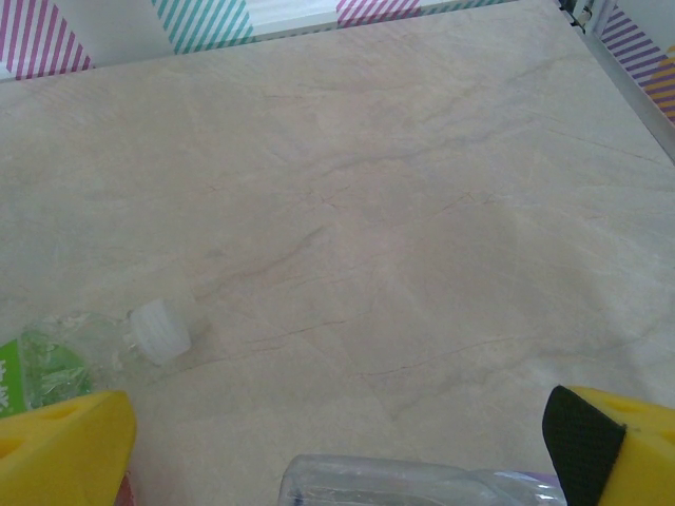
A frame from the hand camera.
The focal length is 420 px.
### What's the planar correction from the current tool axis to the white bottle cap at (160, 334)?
The alignment correction needed for the white bottle cap at (160, 334) in the end effector's frame is 8.8 centimetres left and 5.4 centimetres down.

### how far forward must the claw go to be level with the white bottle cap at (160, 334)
Counting only the direction the gripper points, the white bottle cap at (160, 334) is ahead of the jaw tips by 9.9 centimetres.

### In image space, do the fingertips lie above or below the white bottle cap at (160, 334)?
In the picture, the fingertips are below the white bottle cap at (160, 334).

